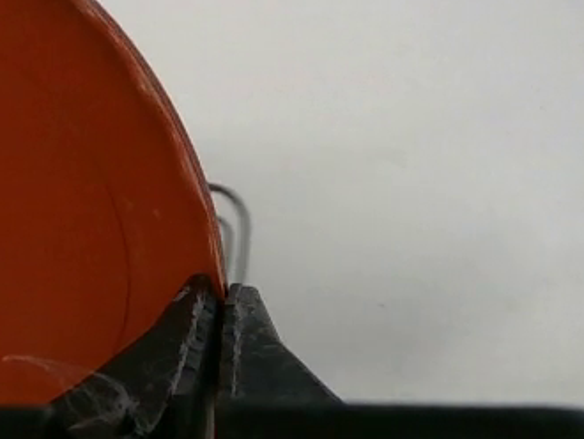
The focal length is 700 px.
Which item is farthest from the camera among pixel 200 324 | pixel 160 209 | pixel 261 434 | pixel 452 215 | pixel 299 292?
pixel 452 215

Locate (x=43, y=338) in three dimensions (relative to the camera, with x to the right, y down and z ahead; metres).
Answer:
(-0.063, 0.030, 0.172)

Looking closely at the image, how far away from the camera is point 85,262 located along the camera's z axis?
0.528 ft

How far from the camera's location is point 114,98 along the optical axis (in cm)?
14.3

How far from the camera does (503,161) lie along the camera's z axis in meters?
0.564

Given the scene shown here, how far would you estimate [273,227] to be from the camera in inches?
19.88

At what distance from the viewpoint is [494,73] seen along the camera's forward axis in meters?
0.583

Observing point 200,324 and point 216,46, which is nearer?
point 200,324

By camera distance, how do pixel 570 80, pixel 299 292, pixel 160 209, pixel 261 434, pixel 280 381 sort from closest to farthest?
pixel 261 434 → pixel 280 381 → pixel 160 209 → pixel 299 292 → pixel 570 80

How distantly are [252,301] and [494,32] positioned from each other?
20.67 inches

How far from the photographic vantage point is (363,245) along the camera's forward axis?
1.702 feet

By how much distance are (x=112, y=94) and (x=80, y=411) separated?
0.083 m

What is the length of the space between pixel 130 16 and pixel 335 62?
162 millimetres

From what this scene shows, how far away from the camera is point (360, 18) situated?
56.5 centimetres

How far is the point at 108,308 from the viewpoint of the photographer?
161 mm

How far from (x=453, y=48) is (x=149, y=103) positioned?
1.592 ft

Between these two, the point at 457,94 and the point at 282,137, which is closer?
the point at 282,137

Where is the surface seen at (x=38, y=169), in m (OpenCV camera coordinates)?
(-0.059, -0.012, 0.159)

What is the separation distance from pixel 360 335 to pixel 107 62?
0.389 m

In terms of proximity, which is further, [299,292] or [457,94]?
[457,94]

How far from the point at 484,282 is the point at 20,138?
0.435 m

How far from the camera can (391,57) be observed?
1.847 ft

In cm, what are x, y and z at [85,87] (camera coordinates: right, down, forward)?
(-4.4, -2.8, 14.6)
